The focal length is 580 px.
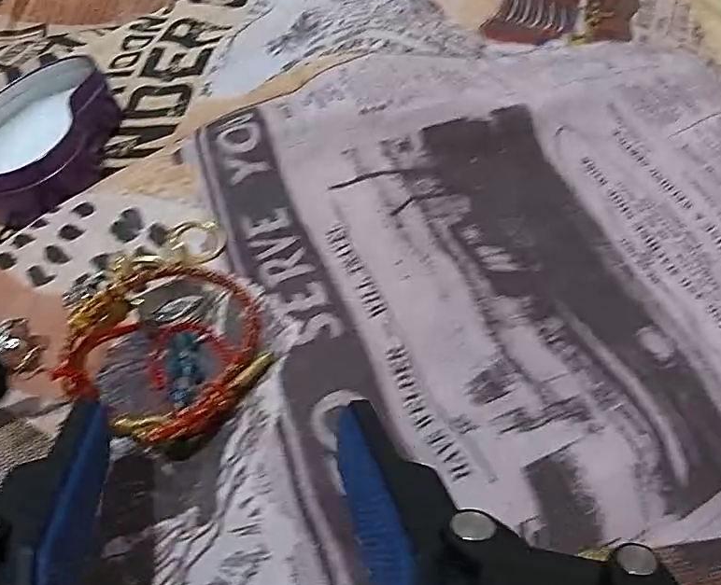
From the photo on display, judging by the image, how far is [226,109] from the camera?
0.892 ft

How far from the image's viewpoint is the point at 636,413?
143 mm

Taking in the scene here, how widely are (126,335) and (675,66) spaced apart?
0.317 m

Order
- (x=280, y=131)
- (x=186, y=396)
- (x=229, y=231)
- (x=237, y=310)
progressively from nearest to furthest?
(x=186, y=396) < (x=237, y=310) < (x=229, y=231) < (x=280, y=131)

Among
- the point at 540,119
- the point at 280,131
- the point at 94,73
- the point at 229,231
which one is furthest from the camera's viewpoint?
the point at 94,73

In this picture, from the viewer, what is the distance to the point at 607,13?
0.418m

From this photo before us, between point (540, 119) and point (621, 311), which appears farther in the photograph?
point (540, 119)

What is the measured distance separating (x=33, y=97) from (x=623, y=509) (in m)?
0.332

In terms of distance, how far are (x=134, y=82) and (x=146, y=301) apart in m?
0.192

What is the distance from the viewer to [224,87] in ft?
0.940

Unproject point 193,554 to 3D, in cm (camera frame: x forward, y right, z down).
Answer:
(10.5, -3.1, 5.4)

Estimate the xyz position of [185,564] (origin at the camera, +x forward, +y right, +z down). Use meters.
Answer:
(0.102, -0.032, 0.055)

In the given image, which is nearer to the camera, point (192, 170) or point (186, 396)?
point (186, 396)

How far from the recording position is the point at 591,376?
15.4 centimetres

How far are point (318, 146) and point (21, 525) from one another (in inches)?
6.85

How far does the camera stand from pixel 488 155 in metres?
0.226

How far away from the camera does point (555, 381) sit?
15.2 centimetres

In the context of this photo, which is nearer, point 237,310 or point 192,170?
point 237,310

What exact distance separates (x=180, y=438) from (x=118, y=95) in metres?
0.244

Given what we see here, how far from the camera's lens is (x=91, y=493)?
3.56 inches

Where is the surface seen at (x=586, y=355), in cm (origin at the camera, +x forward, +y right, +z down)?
(16.1, 6.8, 1.9)

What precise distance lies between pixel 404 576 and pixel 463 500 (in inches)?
1.78

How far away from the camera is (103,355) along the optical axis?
0.498 feet
